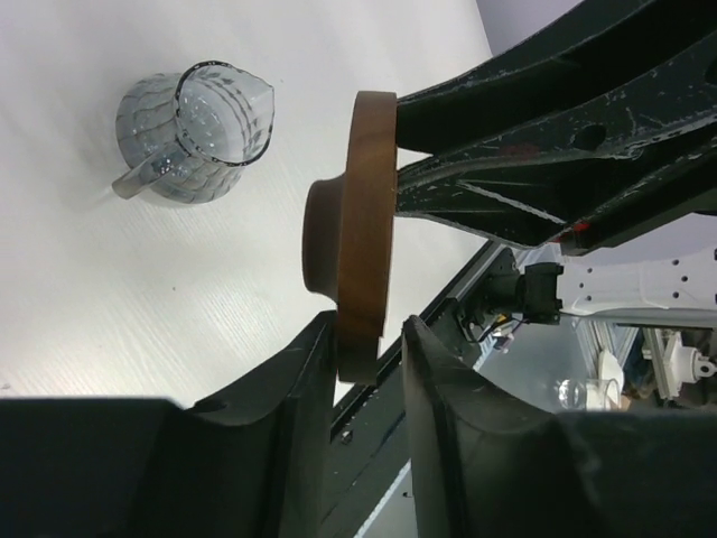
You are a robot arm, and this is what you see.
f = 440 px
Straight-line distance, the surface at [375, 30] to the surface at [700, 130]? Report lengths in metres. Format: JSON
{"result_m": 0.529}

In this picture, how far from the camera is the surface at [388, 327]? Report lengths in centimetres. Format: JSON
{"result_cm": 56.7}

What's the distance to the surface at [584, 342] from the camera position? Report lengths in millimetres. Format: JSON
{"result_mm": 1016}

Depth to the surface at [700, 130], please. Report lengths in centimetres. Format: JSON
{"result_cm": 11.5}

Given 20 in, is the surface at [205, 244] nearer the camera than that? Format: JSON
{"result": true}

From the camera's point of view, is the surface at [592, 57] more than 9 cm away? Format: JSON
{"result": true}

